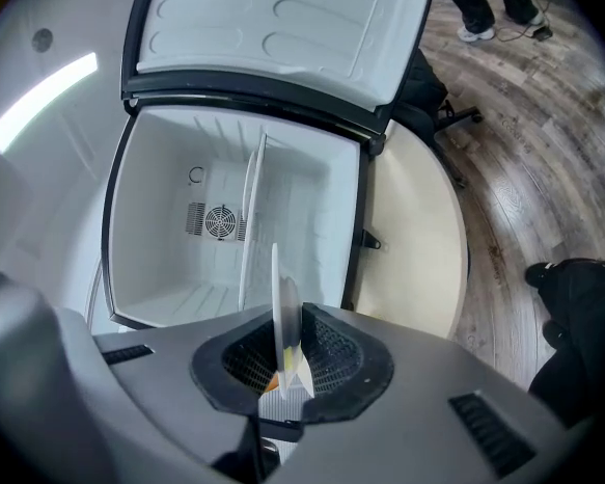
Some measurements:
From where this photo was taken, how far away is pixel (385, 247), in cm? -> That's 24.5 cm.
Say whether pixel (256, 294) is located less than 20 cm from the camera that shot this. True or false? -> false
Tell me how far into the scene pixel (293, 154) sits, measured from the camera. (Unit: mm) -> About 310 mm from the camera.
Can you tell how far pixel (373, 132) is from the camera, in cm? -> 21.4 cm from the camera.
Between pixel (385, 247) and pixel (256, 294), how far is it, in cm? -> Somewhere around 32.6 cm.
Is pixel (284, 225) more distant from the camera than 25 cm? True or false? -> true
